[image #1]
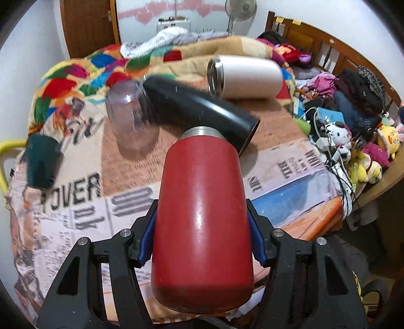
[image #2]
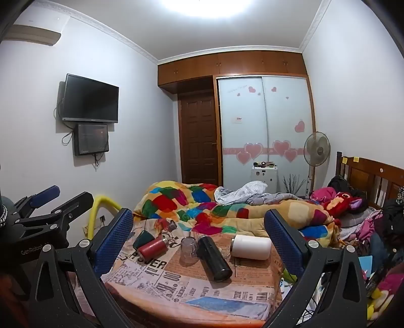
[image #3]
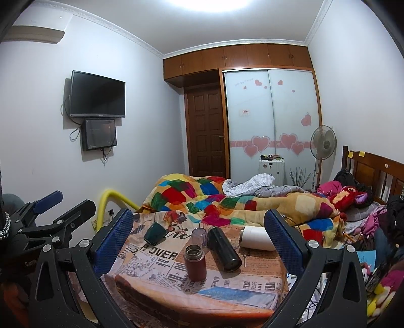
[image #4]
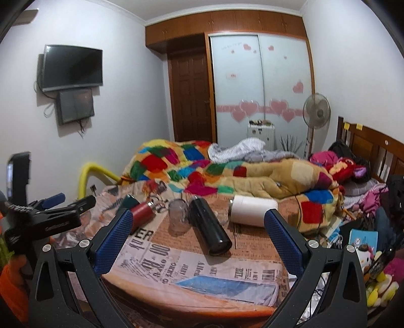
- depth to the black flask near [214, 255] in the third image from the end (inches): 17.8
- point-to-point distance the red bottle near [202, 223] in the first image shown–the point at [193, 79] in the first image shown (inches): 21.2
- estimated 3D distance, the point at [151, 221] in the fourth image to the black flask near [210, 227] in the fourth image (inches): 8.9
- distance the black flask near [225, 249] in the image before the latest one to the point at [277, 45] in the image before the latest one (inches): 111.3
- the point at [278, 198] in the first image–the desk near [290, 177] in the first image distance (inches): 1.7
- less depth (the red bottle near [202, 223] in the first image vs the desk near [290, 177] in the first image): red bottle
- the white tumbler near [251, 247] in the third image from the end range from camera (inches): 17.8
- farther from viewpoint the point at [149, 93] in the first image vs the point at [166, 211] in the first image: point at [149, 93] in the first image
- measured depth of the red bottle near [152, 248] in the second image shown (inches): 20.5
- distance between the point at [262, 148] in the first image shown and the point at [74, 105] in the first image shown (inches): 20.1
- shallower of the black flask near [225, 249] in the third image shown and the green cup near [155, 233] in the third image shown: black flask
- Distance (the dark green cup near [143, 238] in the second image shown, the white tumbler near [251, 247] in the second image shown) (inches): 16.4
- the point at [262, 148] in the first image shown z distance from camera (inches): 9.2
